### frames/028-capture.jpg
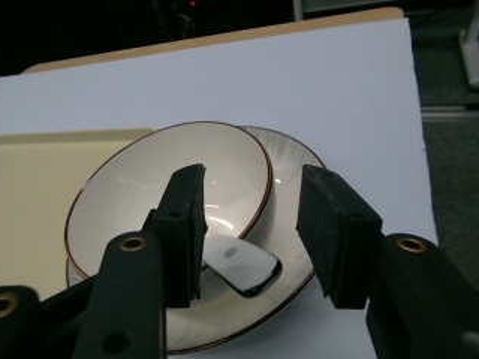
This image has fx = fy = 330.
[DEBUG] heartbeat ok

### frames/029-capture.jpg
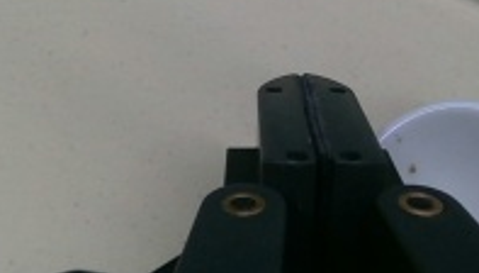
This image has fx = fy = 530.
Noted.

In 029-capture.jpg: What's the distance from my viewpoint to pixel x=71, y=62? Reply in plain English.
Around 13.7 cm.
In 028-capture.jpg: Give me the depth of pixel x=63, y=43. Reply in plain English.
The camera is 123.3 cm from pixel x=63, y=43.
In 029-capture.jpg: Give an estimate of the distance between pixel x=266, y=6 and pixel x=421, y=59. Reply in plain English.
My estimate is 4.4 cm.
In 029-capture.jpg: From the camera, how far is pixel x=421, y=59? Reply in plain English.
The camera is 13.6 cm from pixel x=421, y=59.
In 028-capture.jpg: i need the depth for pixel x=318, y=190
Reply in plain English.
The camera is 9.0 cm from pixel x=318, y=190.
